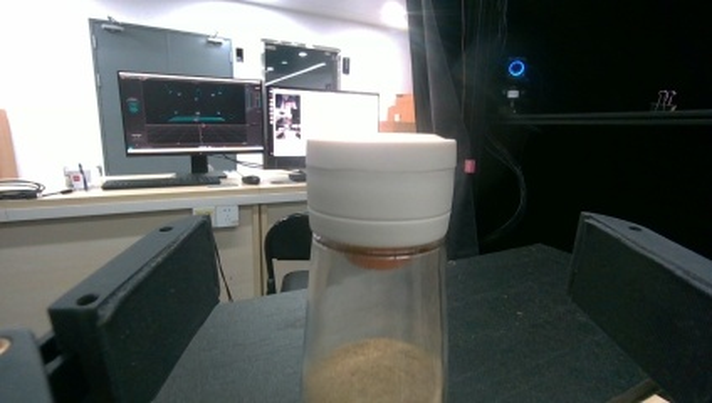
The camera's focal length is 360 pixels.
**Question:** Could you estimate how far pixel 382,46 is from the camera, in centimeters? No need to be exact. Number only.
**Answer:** 431

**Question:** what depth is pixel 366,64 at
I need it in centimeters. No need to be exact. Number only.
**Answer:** 426

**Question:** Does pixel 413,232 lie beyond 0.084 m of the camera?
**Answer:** Yep

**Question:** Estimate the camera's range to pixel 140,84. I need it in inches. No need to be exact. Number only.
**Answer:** 60

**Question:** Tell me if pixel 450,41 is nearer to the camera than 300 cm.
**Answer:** Yep

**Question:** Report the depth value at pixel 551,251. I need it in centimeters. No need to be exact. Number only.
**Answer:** 44

